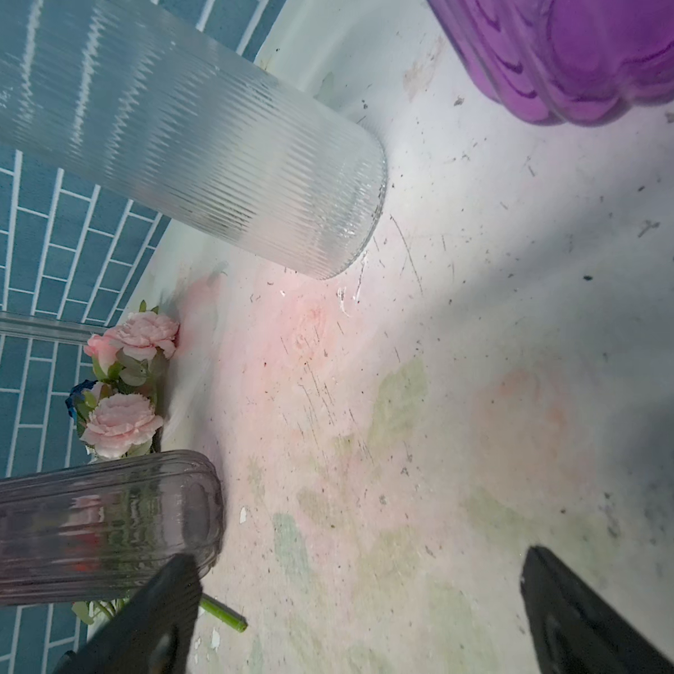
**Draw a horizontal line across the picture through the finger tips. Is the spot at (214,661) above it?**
No.

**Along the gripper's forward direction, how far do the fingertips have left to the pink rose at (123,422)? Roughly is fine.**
Approx. 26 cm.

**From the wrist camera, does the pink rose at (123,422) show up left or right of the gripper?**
Left.

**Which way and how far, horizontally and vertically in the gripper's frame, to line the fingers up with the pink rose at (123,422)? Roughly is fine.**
Left: 24 cm, down: 16 cm.

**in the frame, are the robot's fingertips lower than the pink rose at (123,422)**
Yes.

